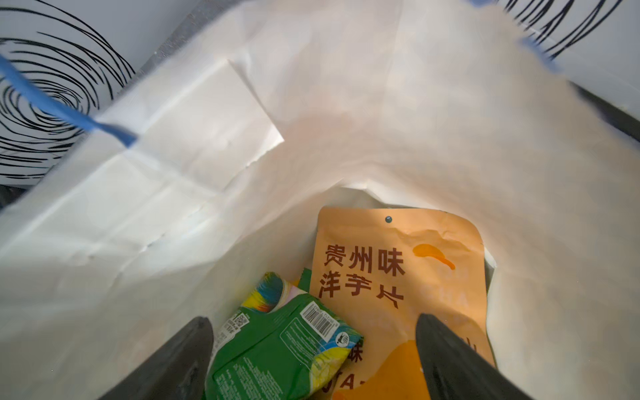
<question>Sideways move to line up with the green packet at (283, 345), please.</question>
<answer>Approximately 2.3 cm to the left.</answer>
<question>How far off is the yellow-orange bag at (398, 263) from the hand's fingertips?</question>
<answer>15.2 cm from the fingertips.</answer>
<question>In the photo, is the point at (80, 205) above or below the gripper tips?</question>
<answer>The point at (80, 205) appears above the gripper tips in the photo.</answer>
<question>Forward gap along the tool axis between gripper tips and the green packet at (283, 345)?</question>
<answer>The green packet at (283, 345): 5.2 cm.</answer>
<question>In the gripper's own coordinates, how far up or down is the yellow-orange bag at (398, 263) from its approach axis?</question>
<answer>The gripper should go 6.4 cm down.</answer>
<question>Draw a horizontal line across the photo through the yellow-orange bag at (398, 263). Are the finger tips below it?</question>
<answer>Yes.</answer>
